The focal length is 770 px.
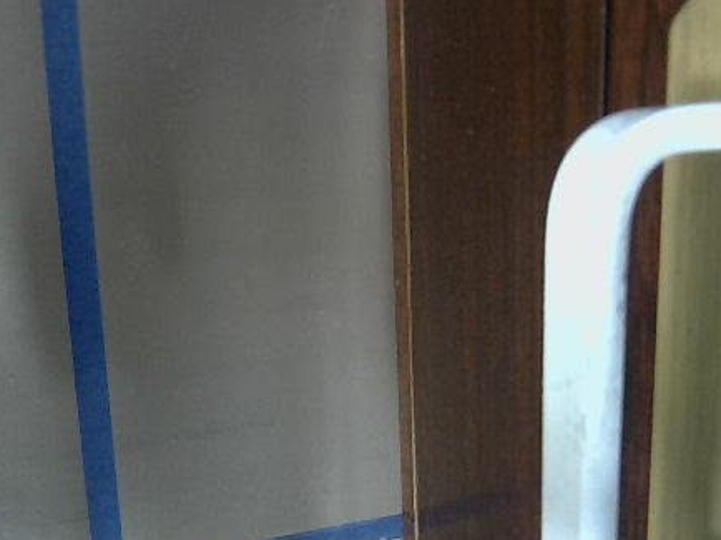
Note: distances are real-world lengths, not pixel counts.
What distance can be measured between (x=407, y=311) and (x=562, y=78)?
0.12m

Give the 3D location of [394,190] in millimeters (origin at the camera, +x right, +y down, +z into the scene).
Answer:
(12, -28, 275)

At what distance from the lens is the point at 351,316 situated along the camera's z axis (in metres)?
0.28

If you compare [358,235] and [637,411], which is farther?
[358,235]

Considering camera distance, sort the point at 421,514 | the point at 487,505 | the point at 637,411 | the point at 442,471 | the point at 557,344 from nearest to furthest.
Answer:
the point at 557,344 → the point at 637,411 → the point at 487,505 → the point at 442,471 → the point at 421,514

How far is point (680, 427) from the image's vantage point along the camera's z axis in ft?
0.48

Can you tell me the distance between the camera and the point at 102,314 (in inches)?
9.73

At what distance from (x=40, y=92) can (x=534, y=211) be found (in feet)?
0.49

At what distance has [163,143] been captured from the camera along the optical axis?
247 millimetres

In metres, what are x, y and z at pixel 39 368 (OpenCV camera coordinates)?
(-0.102, 0.031, 0.242)

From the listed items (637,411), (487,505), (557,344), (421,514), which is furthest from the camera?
(421,514)

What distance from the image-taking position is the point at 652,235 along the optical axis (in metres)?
0.15

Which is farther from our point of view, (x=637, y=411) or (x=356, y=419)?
(x=356, y=419)

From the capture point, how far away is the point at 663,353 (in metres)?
0.15

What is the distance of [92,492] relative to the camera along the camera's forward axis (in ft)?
0.83

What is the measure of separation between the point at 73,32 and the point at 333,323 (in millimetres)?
124

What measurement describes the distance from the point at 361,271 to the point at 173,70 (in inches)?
3.61

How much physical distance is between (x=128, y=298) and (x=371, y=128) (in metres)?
0.10

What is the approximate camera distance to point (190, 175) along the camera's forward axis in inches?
9.90

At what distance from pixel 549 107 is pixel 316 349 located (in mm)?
127

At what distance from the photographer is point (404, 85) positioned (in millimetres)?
259

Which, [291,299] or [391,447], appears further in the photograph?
[391,447]

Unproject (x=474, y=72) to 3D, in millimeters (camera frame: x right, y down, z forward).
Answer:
(31, -54, 215)
